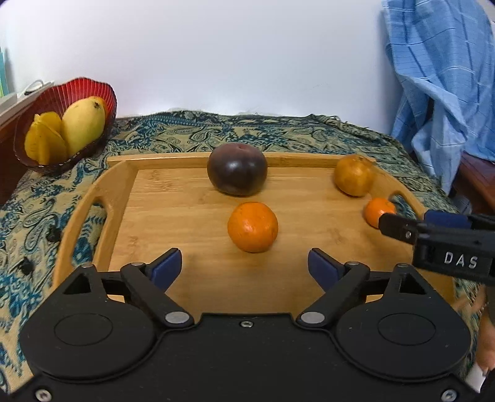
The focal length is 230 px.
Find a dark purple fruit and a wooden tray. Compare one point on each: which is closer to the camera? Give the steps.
Dark purple fruit: pixel (237, 169), depth ≈ 22.8 cm
Wooden tray: pixel (192, 297), depth ≈ 16.1 cm
Compare the depths: 16.1 < 22.8
Closer: wooden tray
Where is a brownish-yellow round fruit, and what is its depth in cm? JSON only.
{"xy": [354, 175], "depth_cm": 24.4}
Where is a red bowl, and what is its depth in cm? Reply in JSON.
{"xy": [102, 93], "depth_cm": 34.6}
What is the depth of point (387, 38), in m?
0.421
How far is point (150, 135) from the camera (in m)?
0.372
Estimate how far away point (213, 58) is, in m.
0.466
